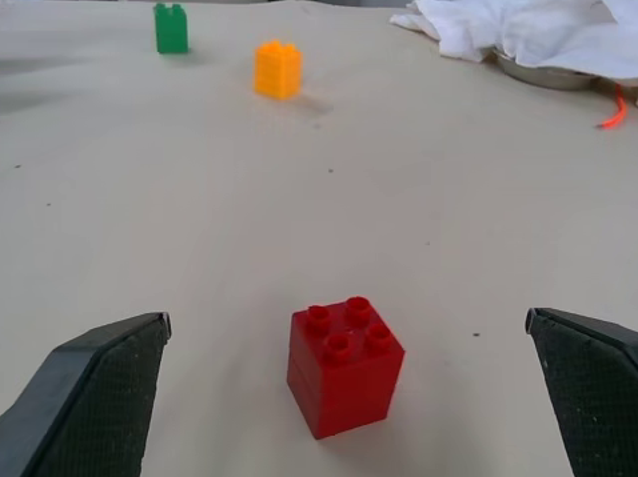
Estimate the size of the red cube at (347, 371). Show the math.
Physical span ≈ 4.6 cm
Endpoints: (325, 305), (365, 424)
Span in the image = √((365 - 325)² + (424 - 305)²) = 126 px
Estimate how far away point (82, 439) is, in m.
0.065
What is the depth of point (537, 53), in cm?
59.1
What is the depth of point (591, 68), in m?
0.562
